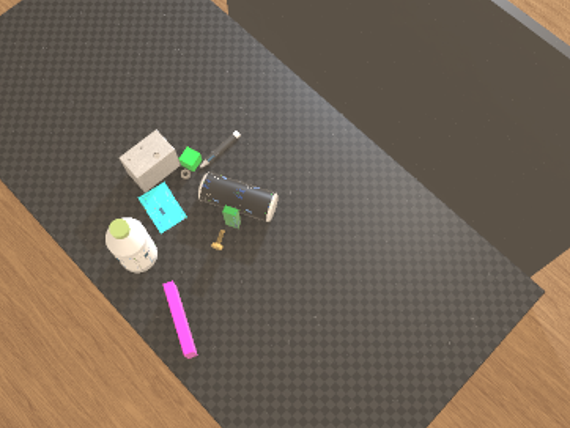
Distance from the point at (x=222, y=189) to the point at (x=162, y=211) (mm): 122 mm
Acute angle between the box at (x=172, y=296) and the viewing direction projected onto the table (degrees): 19 degrees
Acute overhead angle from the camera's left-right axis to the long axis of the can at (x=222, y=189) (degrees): 19 degrees
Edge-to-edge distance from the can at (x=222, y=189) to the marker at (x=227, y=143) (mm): 29 mm
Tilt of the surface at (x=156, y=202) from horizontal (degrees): 11 degrees
